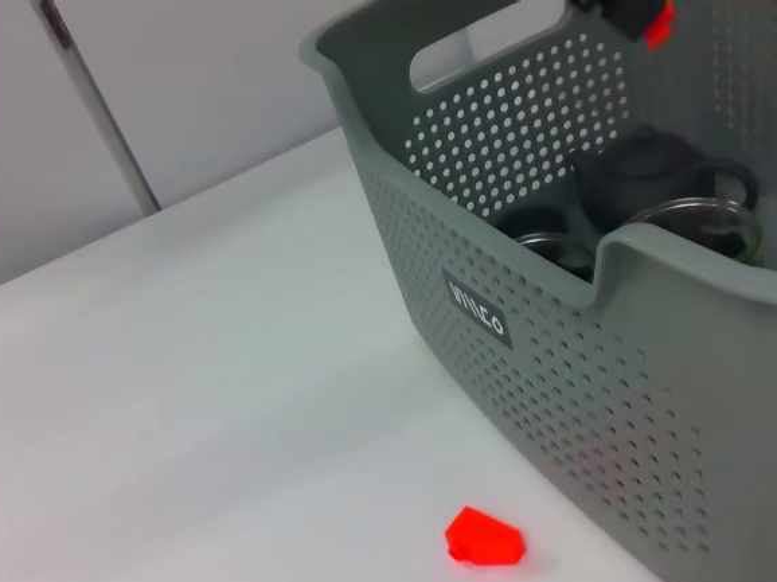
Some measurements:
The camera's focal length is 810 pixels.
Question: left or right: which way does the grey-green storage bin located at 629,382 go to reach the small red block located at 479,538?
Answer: left

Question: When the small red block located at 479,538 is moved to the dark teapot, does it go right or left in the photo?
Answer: right

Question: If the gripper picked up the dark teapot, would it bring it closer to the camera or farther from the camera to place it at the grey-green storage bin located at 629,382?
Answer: closer

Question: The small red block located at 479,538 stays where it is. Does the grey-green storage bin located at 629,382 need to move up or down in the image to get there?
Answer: down

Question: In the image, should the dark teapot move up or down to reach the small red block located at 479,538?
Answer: down

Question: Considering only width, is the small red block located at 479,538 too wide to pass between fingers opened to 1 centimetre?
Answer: yes

